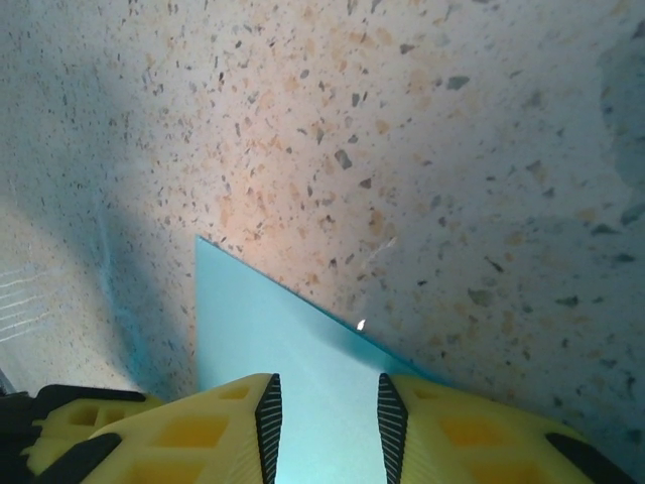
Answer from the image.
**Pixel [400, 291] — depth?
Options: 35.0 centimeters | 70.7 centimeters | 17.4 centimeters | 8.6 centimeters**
8.6 centimeters

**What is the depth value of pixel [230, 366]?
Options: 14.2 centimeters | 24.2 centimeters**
14.2 centimeters

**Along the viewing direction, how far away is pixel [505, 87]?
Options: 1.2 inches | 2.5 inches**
2.5 inches

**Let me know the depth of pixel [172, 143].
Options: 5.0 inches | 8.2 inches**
5.0 inches

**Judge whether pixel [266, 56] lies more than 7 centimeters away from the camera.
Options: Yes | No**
Yes

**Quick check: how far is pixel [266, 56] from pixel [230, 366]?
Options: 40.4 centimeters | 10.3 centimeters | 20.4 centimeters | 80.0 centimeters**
10.3 centimeters

